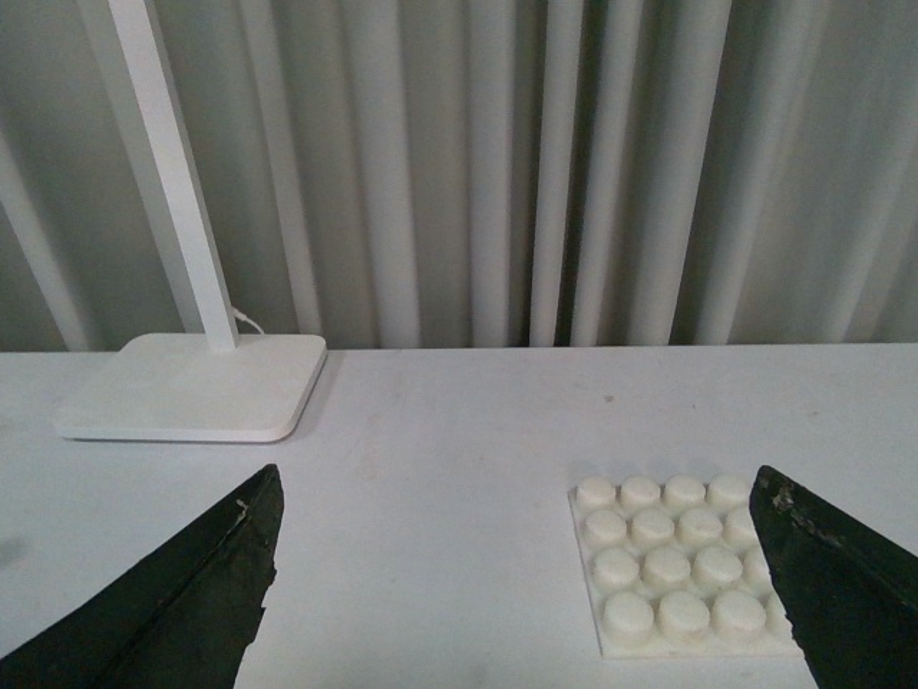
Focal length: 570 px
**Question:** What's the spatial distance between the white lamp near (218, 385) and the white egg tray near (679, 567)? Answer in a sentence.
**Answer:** The distance from the white lamp near (218, 385) to the white egg tray near (679, 567) is 0.403 m.

